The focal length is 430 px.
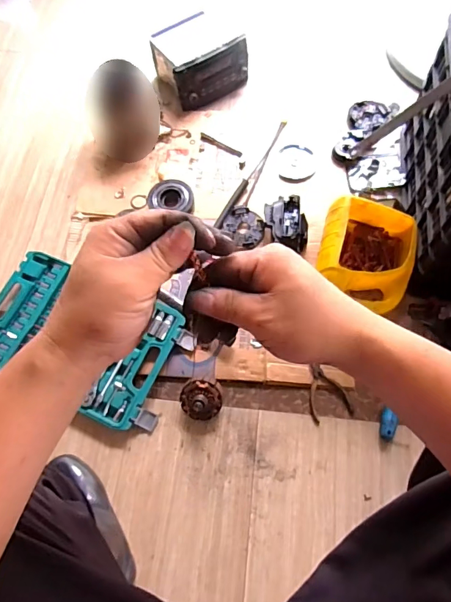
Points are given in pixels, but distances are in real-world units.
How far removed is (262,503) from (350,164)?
77.7 centimetres

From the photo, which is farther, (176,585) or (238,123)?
(238,123)

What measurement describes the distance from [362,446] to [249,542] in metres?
0.264

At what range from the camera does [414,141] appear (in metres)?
0.980

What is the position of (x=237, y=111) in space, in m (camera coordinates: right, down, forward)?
(0.032, -0.502, 1.142)

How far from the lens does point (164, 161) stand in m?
1.078

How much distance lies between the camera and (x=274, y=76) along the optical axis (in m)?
1.199

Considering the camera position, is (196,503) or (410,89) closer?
(196,503)

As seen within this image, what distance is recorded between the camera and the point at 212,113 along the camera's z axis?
1144mm

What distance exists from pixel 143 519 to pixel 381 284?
2.014ft

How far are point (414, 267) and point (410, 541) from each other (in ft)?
1.868

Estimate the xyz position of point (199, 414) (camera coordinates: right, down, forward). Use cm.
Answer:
(-4.7, 20.6, 78.3)

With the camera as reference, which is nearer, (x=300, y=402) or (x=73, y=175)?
(x=300, y=402)

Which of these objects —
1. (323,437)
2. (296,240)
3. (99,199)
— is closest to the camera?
(323,437)

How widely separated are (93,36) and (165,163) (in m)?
0.565

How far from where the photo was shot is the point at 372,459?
0.785 metres

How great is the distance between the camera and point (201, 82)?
1094mm

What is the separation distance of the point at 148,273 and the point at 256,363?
1.953ft

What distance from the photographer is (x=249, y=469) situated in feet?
2.560

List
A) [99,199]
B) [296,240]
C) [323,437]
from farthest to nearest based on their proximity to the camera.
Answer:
[99,199] → [296,240] → [323,437]

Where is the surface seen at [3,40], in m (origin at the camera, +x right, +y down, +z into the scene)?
(-0.692, -0.812, 1.344)

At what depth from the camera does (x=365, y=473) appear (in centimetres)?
77.7

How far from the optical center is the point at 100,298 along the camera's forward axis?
10.43 inches
